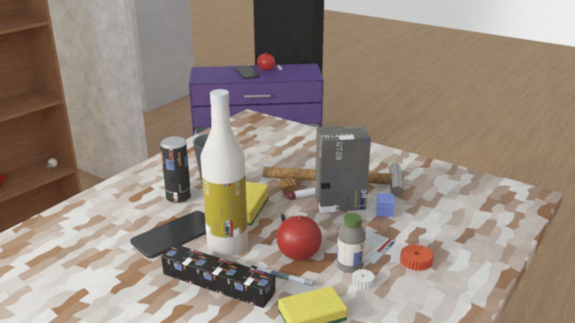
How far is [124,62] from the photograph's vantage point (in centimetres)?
246.6

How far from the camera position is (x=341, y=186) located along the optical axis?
47.09 inches

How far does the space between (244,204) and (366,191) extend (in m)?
0.28

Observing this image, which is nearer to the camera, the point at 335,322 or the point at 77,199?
the point at 335,322

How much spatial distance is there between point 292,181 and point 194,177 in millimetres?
231

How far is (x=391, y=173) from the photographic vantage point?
1316 mm

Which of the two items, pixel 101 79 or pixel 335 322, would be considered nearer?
pixel 335 322

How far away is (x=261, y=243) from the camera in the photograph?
112.2 cm

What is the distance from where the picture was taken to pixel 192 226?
116.0 cm

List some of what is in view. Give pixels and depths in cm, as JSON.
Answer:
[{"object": "gear", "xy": [416, 257], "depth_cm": 105.3}, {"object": "box", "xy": [219, 275], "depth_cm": 97.5}, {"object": "bottle", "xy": [351, 243], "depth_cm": 101.5}, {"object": "pen", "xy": [283, 275], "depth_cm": 102.3}]

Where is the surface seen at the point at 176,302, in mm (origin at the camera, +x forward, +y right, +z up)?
(975, -180, -229)

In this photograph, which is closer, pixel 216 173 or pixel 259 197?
pixel 216 173

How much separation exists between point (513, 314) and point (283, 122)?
1.07 m

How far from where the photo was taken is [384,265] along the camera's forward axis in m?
1.06

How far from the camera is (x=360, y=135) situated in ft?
3.82

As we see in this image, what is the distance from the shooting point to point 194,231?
1146 millimetres

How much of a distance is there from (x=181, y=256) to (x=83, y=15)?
5.907 ft

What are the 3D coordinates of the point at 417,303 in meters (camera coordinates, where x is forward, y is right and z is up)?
(0.972, 0.211, -0.231)
